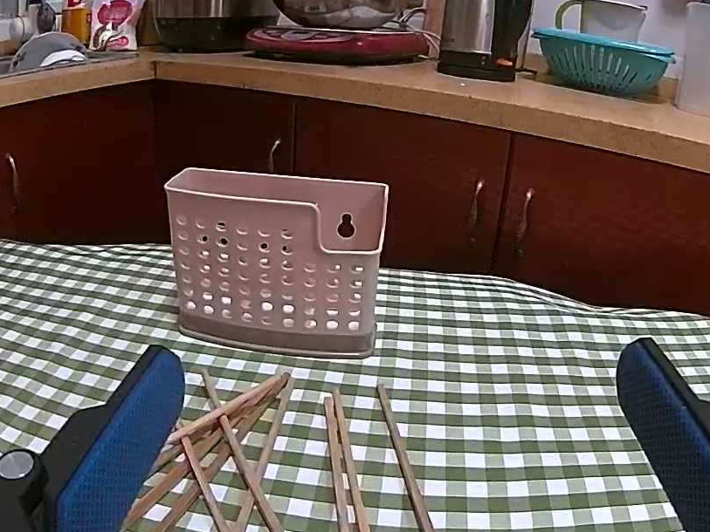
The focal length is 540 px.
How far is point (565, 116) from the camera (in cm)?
68.2
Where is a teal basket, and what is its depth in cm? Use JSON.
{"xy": [603, 64], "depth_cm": 91.2}
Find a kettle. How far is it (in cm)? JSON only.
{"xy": [487, 10], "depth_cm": 89.8}
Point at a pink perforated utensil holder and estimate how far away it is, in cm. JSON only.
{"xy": [273, 254], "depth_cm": 42.6}
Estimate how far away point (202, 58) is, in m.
1.00
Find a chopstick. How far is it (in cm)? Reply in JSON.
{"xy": [415, 494], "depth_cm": 31.7}
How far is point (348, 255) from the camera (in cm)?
42.9
